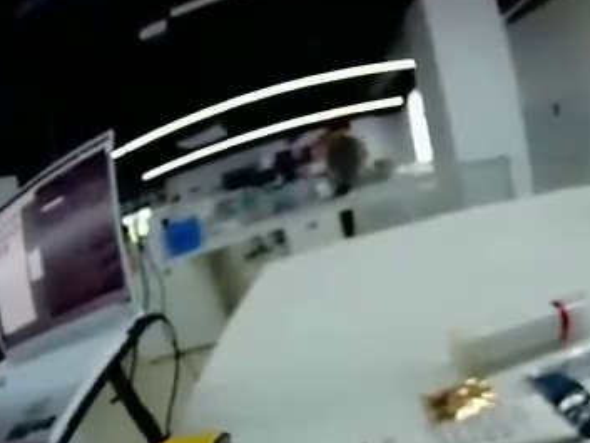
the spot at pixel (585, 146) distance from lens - 2.17 m
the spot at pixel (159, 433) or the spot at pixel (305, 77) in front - the spot at pixel (159, 433)
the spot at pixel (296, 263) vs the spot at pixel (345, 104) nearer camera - the spot at pixel (296, 263)
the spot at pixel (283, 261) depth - 1.15 m
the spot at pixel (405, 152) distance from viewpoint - 4.91 m
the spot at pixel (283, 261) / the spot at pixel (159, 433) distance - 0.71 m
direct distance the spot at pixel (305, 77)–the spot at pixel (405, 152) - 1.83 m
